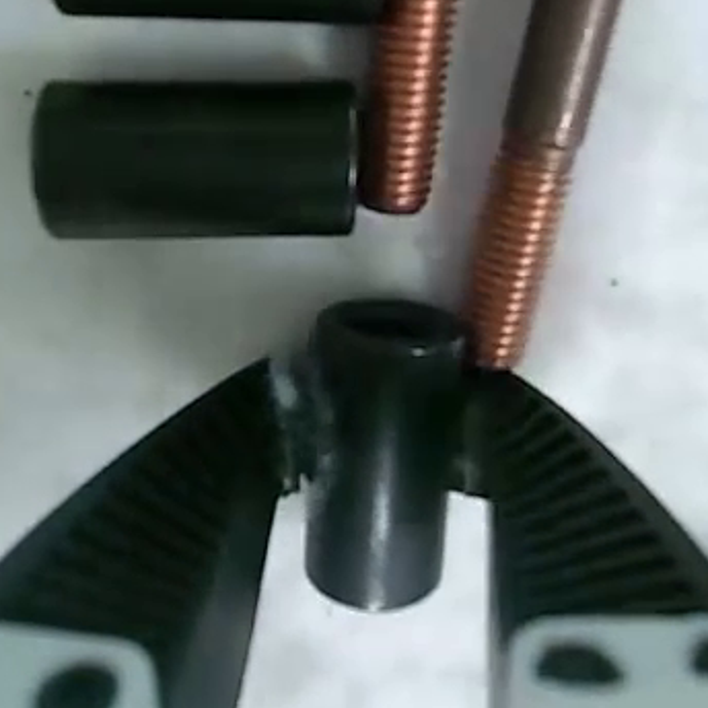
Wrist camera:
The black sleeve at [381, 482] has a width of 21 millimetres.
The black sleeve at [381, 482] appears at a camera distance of 104 millimetres.
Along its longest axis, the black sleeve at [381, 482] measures 36 millimetres.
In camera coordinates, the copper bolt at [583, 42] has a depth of 103 millimetres.
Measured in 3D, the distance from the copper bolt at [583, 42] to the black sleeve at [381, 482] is 54 millimetres.
